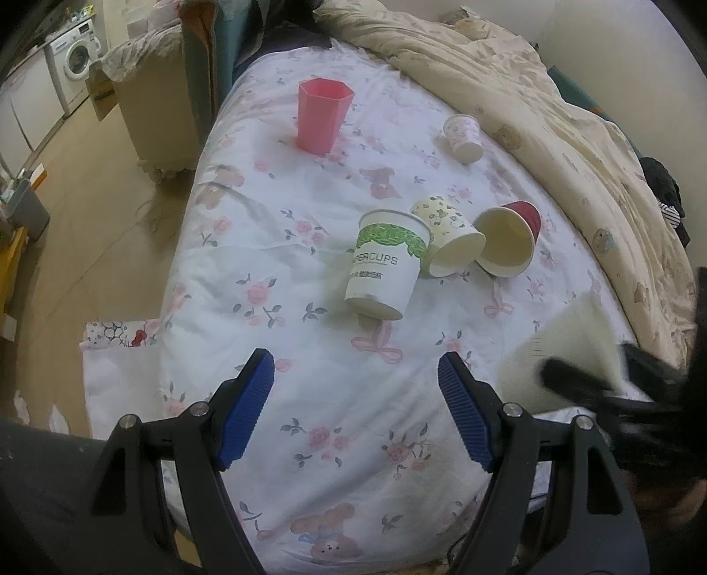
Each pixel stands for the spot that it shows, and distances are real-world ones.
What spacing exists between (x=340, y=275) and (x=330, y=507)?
21.3 centimetres

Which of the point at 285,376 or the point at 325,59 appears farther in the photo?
the point at 325,59

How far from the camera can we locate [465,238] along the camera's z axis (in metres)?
0.25

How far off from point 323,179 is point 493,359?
0.29 meters

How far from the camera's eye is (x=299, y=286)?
0.25 meters

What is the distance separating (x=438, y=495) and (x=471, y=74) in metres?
0.80

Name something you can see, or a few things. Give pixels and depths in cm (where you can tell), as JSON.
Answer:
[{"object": "beige duvet", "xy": [552, 124], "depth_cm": 52.9}, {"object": "washing machine", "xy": [77, 55]}, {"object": "red cup", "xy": [512, 236], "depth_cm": 27.4}, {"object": "floor", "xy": [89, 212]}, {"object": "small pink-patterned paper cup", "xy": [464, 137], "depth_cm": 38.0}, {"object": "pink plastic cup", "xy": [323, 115], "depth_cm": 28.1}]

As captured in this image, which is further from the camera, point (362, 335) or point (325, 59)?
point (325, 59)

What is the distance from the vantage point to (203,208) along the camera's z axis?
9.76 inches

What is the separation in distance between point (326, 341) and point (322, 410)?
0.06 meters

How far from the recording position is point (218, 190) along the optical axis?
0.841ft

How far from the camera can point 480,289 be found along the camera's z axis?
0.31 meters

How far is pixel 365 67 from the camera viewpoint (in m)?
0.51

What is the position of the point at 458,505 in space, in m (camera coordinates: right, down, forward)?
(0.095, 0.204, 0.174)

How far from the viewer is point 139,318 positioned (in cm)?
61.2

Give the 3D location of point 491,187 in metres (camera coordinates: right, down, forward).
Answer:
(0.236, -0.166, 0.408)

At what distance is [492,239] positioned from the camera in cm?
29.9
